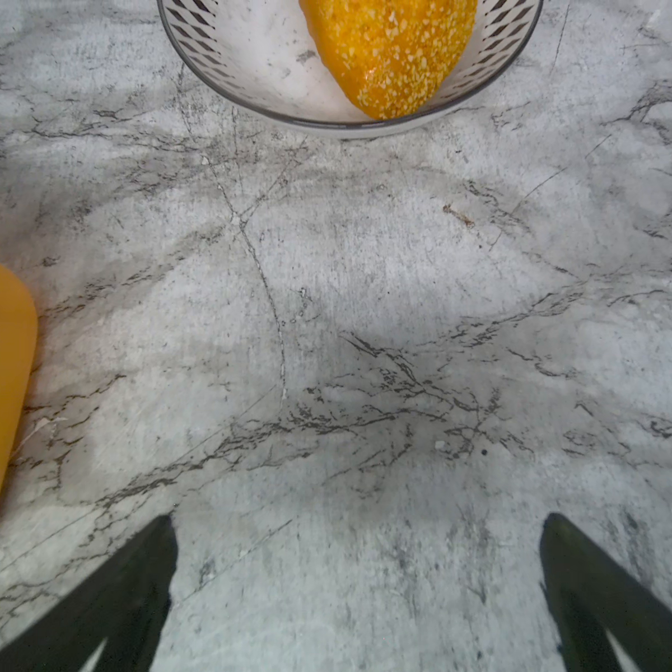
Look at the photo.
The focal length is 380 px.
[request] Along the line the hand is pointing, how far ahead of the fingertips does the white patterned bowl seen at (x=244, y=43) lie?
A) 10.3 centimetres B) 21.6 centimetres C) 14.9 centimetres
[reply] B) 21.6 centimetres
[request] Is it an upward or downward move in the gripper's image to point at the white patterned bowl?
A) down B) up
[reply] B) up
[request] How far left/right must the TCP travel to sit in line with the white patterned bowl?
A) right by 7.3 centimetres B) left by 7.3 centimetres
[reply] B) left by 7.3 centimetres
